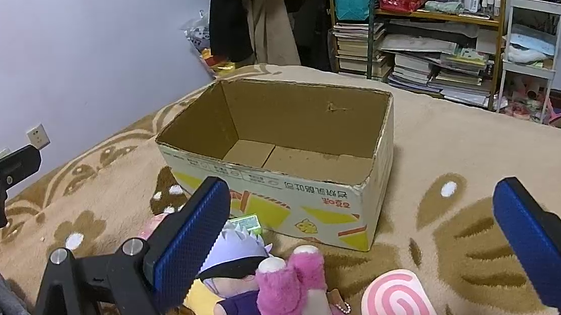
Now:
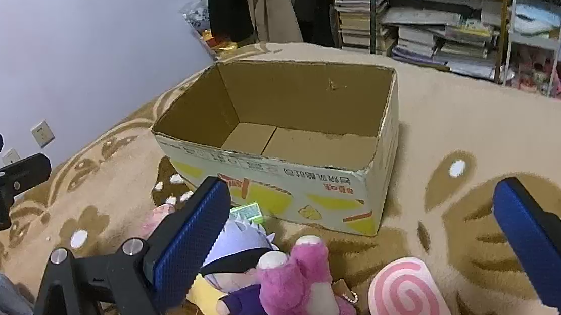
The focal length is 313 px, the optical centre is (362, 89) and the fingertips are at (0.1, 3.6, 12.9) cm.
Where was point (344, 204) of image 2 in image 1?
[340, 218]
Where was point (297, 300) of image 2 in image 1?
[294, 305]
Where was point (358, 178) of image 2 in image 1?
[355, 193]
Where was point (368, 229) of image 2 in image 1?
[362, 244]
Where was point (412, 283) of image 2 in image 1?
[404, 293]
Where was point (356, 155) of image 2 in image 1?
[353, 172]
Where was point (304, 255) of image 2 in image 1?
[301, 263]
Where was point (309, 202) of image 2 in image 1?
[306, 216]
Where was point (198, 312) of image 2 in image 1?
out of view
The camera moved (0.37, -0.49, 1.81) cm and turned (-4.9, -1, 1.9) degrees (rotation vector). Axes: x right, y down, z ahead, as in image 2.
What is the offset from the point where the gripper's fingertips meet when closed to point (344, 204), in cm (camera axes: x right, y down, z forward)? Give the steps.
In image 1: (340, 218)
Lens distortion: too large to triangulate
Depth by eye ~ 25.7 cm
Right of the camera ~ -1.5 cm
Down from the camera ~ 9.9 cm
Offset = (right, down, depth) - fingertips = (-1.5, 9.9, 25.7) - (0.1, 3.6, 12.9) = (-1.6, 6.3, 12.8) cm
Between the fingers? no
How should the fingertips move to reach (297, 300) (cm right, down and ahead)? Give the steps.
In image 1: (294, 305)
Lens distortion: too large to triangulate
Depth by eye ~ 17.0 cm
Right of the camera ~ -4.3 cm
Down from the camera ~ 14.0 cm
Offset = (right, down, depth) - fingertips = (-4.3, 14.0, 17.0) - (0.1, 3.6, 12.9) = (-4.4, 10.4, 4.1) cm
Between the fingers? no
